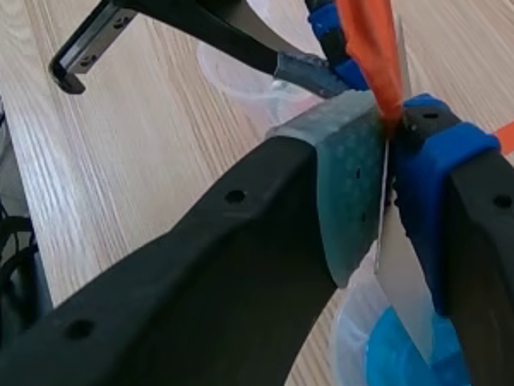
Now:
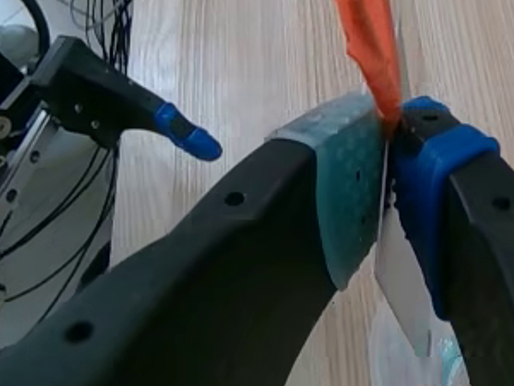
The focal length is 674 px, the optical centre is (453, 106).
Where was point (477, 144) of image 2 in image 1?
on the gripper
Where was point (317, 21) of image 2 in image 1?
out of view
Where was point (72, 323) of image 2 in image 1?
on the gripper
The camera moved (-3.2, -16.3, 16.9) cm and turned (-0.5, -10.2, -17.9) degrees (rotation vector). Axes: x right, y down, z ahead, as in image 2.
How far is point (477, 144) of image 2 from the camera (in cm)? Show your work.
Match in image 1: it moves with the camera, so can't triangulate
Estimated depth ≈ 10.5 cm
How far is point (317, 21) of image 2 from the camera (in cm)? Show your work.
Match in image 1: out of view, so can't triangulate
Estimated depth ≈ 47.6 cm
